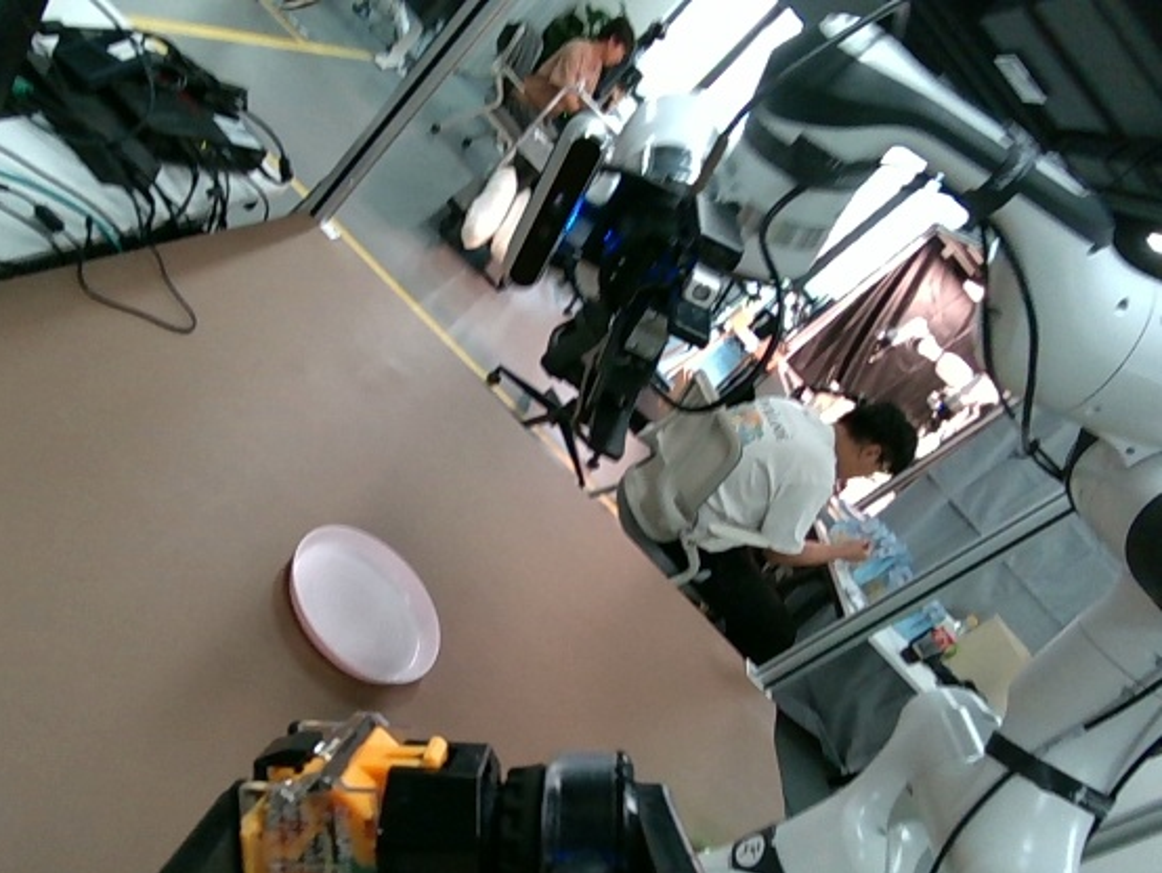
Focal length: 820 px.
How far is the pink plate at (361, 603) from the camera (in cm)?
84.3
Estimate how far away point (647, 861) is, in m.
0.128
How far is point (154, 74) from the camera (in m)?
1.095
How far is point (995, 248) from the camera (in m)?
0.503
